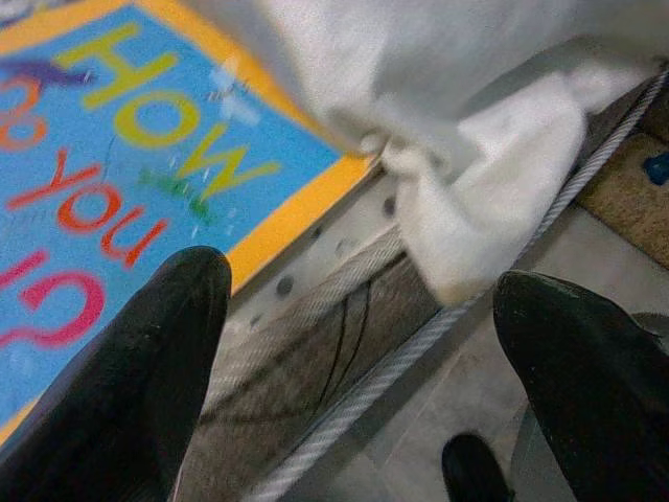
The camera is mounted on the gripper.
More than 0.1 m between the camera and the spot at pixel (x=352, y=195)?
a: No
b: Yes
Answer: b
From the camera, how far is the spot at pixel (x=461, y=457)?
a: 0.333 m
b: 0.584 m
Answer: b
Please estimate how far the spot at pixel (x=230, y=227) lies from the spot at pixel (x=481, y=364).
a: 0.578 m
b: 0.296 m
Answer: a
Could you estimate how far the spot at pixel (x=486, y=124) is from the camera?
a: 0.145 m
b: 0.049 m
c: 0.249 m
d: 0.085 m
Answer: a
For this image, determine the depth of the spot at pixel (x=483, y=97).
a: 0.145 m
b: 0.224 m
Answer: a
